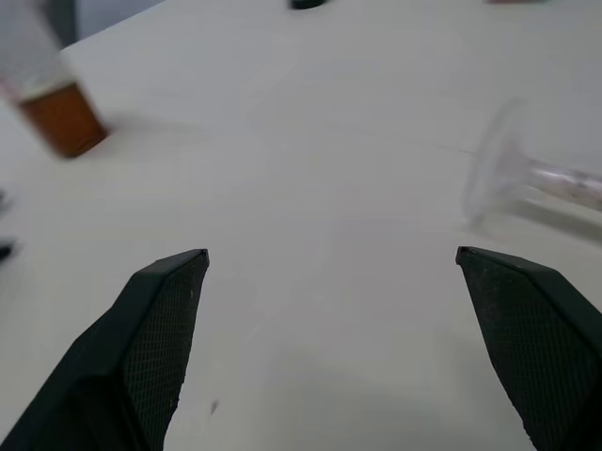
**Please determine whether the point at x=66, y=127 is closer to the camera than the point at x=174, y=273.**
no

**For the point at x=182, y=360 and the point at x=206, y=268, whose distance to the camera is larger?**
the point at x=206, y=268

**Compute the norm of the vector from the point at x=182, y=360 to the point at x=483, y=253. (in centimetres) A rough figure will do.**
8 cm

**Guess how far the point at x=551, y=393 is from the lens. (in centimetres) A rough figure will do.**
7 cm

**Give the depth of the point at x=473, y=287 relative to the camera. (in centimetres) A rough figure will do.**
10 cm

